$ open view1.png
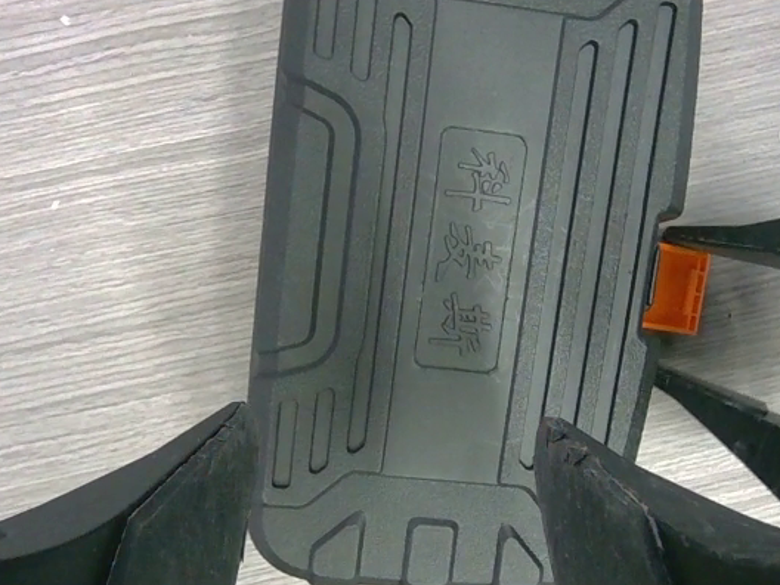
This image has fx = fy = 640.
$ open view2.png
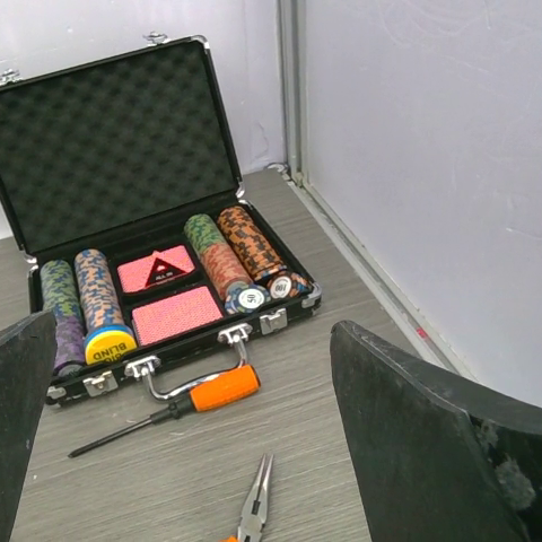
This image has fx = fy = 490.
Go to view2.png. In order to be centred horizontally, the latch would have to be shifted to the right.
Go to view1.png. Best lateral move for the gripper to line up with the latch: right.
